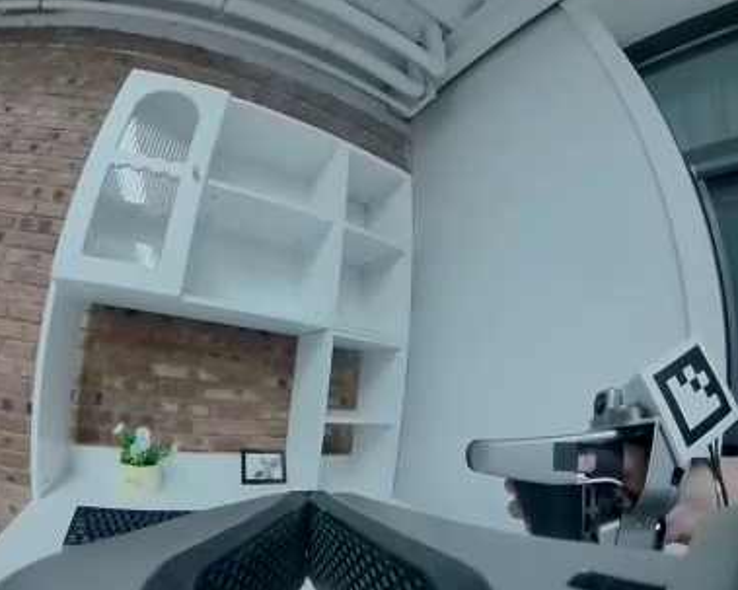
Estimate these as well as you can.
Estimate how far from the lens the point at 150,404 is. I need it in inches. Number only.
27.1
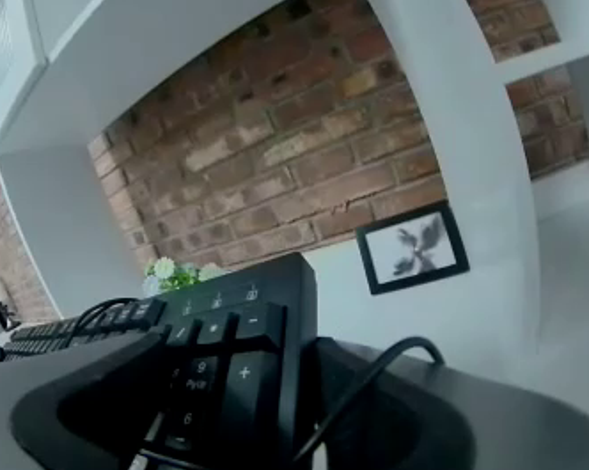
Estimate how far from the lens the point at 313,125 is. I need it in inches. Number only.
18.4
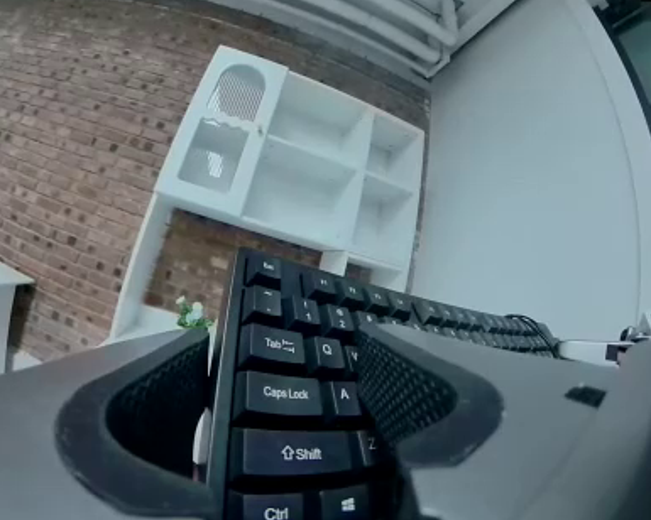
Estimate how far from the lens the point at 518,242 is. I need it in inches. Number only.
34.1
